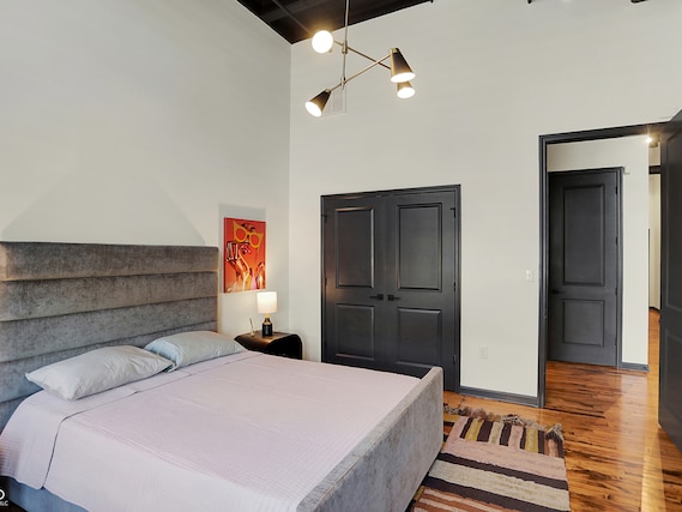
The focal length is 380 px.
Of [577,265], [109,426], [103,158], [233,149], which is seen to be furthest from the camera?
[577,265]

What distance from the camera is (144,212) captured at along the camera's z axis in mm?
3027

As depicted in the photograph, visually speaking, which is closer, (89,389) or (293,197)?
(89,389)

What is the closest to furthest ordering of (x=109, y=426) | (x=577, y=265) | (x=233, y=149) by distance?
(x=109, y=426), (x=233, y=149), (x=577, y=265)

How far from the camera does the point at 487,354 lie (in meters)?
3.58

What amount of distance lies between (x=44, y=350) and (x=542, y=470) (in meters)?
3.09

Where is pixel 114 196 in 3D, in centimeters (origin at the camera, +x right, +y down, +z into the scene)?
(-162, -43, 283)

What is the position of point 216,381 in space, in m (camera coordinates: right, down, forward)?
(-0.79, 0.80, 2.49)

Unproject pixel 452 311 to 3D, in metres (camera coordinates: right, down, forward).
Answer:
(1.10, 0.54, 3.75)

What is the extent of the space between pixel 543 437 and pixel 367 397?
155 centimetres

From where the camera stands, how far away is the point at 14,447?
2.07 metres

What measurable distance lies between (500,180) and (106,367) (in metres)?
3.37

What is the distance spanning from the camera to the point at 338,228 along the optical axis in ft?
14.4

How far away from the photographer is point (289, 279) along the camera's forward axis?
4659mm

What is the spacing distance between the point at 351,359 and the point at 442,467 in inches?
79.4

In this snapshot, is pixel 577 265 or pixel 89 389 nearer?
pixel 89 389

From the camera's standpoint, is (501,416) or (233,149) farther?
(233,149)

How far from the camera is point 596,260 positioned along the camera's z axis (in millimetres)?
4529

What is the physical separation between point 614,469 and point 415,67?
3.73 metres

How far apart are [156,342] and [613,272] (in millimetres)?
4864

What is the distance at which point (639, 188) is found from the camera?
4.32 m

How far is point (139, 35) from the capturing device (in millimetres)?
2979

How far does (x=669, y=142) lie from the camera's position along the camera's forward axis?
2.70 meters
